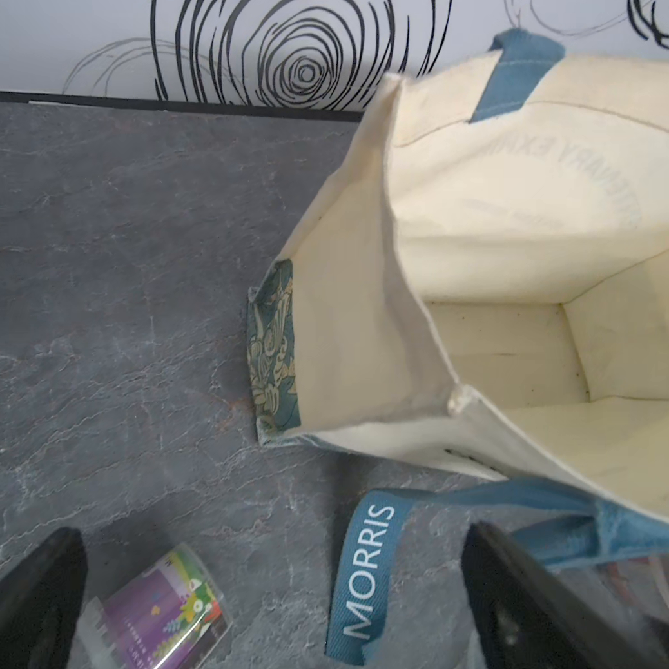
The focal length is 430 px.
How far to the left or right of where the gripper is pointing is the purple-label jar at (158, 613)?
left 61 millimetres
Robot, how far forward along the approach axis is the purple-label jar at (158, 613) from your fingertips?
74 millimetres
